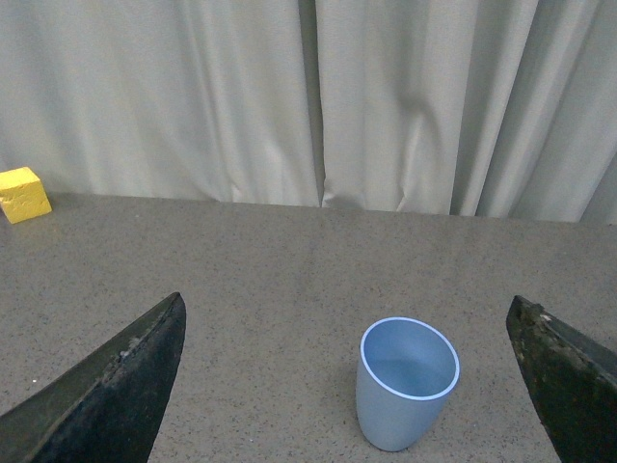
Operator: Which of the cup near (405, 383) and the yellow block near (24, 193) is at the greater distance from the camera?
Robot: yellow block
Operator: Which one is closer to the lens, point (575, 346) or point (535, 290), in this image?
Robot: point (575, 346)
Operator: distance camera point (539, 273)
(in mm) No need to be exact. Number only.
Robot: 586
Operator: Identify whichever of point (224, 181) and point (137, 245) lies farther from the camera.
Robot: point (224, 181)
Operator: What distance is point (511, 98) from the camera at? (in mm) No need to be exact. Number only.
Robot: 609
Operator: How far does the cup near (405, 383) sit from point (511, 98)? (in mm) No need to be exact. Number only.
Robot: 493
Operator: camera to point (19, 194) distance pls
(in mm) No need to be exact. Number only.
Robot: 598
